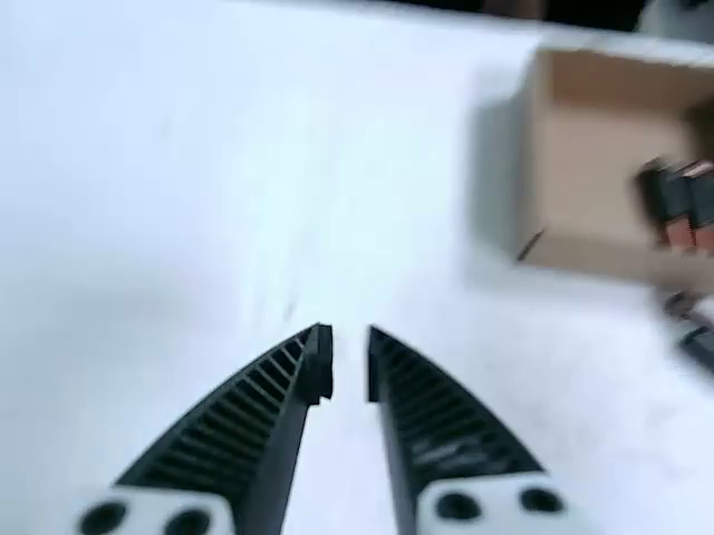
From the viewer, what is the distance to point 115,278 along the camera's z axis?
0.317 meters

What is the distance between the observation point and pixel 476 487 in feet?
0.247

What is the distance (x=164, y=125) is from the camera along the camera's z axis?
1.214 ft

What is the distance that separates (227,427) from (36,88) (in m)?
0.401

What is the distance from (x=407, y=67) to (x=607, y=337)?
24.8 cm

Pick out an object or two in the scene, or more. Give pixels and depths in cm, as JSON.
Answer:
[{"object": "box", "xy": [601, 167], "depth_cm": 35.6}]

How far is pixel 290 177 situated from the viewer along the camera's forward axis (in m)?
0.351

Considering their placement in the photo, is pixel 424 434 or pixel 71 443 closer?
pixel 424 434

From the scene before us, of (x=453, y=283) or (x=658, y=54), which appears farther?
(x=658, y=54)

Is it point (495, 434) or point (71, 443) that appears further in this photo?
point (71, 443)

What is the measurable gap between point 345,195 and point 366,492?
18.6 centimetres

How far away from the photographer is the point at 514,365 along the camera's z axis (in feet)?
0.967

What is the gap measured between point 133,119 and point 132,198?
0.070m

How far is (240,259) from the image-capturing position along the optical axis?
0.323 meters

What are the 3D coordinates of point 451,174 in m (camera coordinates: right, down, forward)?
(0.066, -0.065, 0.354)

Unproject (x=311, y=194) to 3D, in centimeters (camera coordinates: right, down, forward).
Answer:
(-3.1, -5.0, 34.5)

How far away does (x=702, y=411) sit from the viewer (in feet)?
0.930

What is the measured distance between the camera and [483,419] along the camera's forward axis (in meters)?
0.094
